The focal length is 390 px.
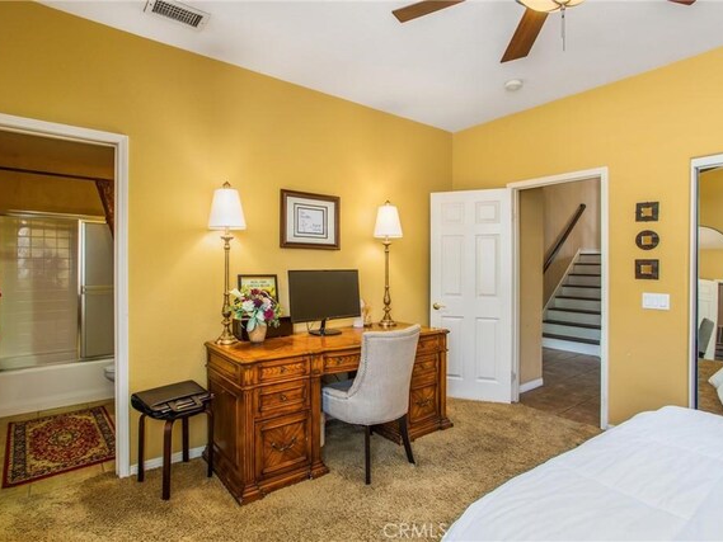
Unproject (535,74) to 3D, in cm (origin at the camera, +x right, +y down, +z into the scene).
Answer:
(134, -151, 307)

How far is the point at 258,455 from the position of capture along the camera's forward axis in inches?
87.7

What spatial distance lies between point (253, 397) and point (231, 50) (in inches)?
89.9

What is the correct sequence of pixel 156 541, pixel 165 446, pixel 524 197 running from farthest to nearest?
pixel 524 197, pixel 165 446, pixel 156 541

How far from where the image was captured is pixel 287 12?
2.27 metres

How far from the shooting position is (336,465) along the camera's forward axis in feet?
8.49

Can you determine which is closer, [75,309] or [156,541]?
[156,541]

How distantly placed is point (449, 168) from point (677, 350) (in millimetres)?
2601

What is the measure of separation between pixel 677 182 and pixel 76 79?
4020 mm

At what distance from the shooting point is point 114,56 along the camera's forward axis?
240 cm

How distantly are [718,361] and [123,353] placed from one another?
3.91 m

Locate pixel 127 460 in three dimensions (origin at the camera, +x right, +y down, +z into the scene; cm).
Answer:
(-146, 118, 243)

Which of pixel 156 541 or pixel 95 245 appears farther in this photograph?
pixel 95 245

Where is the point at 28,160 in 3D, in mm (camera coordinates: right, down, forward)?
(-3342, -1109, 3875)

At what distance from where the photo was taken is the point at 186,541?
6.04ft

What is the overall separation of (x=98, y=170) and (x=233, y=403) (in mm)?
3366

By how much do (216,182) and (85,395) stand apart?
8.84ft

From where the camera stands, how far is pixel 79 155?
379 cm

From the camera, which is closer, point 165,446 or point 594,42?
point 165,446

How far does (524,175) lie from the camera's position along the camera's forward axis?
147 inches

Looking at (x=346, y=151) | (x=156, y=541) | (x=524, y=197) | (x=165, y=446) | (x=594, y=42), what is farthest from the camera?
(x=524, y=197)

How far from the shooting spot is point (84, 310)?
13.7 ft

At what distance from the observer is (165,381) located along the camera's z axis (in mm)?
2587
